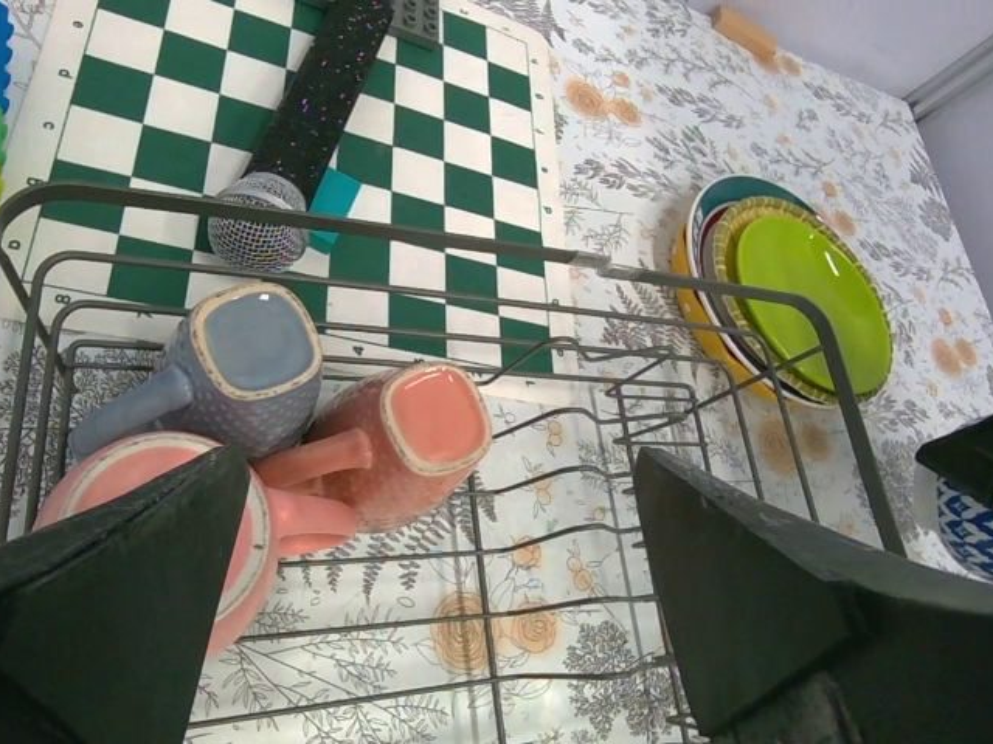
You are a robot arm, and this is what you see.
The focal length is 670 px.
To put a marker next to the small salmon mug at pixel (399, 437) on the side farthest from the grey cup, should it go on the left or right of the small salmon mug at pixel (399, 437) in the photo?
right
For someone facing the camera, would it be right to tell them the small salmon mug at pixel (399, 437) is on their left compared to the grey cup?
yes
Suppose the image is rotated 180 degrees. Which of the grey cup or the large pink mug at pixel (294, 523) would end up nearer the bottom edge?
the grey cup
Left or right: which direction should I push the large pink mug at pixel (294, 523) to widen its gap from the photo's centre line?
left
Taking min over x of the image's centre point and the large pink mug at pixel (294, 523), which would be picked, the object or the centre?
the object
